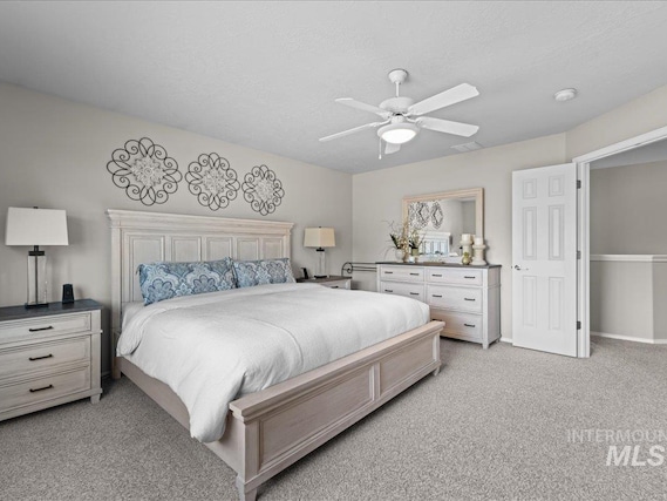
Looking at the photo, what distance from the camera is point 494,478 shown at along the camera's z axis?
1760 mm

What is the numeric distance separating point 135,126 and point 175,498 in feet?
10.7

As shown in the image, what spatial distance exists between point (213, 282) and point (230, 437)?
185 centimetres

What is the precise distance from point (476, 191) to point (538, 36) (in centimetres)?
258

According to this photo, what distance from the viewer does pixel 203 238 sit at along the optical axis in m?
3.80

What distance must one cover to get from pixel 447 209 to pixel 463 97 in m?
2.85

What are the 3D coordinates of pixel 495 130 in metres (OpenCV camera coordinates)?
(1.81, -1.34, 3.73)

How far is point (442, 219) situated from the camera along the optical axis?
15.8ft

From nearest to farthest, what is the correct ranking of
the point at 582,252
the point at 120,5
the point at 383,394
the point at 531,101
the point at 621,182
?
the point at 120,5, the point at 383,394, the point at 531,101, the point at 582,252, the point at 621,182

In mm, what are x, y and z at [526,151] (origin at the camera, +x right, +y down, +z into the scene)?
(2380, -1210, 4100)

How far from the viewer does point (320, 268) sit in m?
5.29

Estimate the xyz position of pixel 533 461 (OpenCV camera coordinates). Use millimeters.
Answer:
(1133, 1192, 1882)

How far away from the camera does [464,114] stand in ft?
10.7

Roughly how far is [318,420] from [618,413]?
220cm

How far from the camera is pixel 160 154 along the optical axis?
3.56 metres

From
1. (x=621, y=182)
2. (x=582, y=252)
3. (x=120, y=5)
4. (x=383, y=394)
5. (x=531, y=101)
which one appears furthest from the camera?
(x=621, y=182)

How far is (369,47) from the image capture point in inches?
85.0

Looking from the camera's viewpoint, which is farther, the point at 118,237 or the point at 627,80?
the point at 118,237

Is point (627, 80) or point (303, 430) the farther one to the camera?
point (627, 80)

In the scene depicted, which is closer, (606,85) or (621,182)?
(606,85)

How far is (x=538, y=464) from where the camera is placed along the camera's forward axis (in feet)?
6.11

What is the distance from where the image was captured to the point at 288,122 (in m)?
3.48

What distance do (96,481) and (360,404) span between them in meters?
1.51
